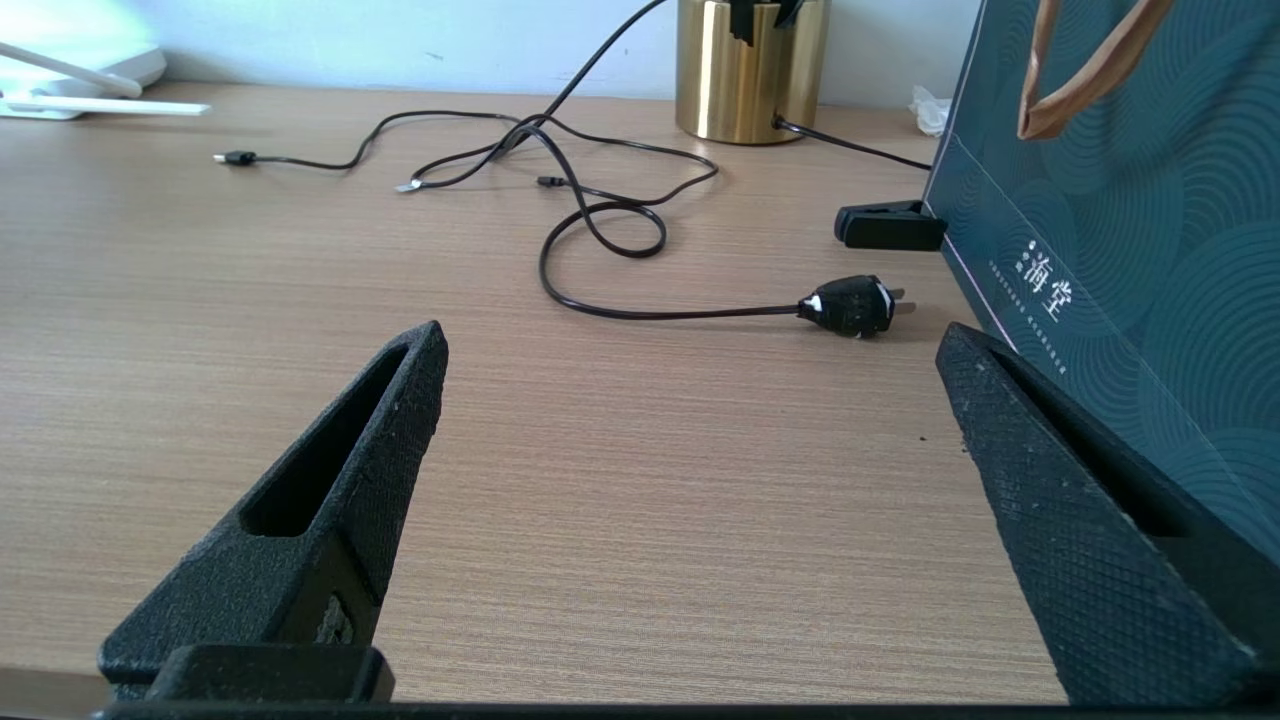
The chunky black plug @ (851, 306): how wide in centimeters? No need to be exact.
3cm
